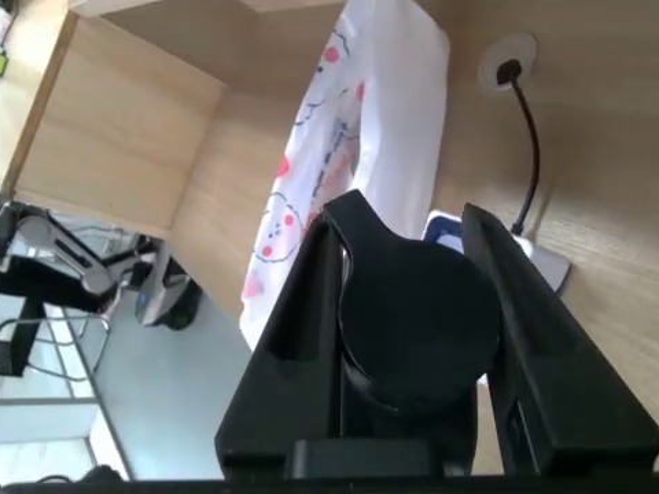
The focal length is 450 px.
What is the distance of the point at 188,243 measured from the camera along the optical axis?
84.4 centimetres

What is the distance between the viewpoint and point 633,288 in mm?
305

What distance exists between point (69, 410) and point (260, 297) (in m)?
2.807

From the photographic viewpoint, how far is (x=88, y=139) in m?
0.778

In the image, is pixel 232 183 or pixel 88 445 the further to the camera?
pixel 88 445

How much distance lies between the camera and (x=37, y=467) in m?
2.585

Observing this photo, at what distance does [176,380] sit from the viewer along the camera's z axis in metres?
2.218

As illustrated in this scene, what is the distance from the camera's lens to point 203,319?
2187 millimetres

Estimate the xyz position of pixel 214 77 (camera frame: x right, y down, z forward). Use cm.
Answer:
(-21.2, -31.5, 84.1)

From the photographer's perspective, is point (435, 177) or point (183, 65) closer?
point (435, 177)

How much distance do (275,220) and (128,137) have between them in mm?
463

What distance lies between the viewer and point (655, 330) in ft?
0.949

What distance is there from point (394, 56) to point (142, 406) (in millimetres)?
2474

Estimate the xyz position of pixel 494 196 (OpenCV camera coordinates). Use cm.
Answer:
(15.3, -4.6, 40.1)

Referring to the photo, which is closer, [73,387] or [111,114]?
[111,114]

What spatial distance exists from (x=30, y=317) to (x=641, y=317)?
331.1cm

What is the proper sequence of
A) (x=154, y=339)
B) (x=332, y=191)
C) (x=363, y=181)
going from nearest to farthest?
(x=363, y=181) → (x=332, y=191) → (x=154, y=339)

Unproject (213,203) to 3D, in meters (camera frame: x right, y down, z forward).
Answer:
(-0.204, -0.077, 0.806)

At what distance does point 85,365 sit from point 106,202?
2734 mm

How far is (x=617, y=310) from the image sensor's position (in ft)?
1.014

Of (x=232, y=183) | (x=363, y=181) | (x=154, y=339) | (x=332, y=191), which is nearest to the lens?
(x=363, y=181)

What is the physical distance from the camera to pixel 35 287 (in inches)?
104.09

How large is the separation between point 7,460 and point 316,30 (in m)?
2.988
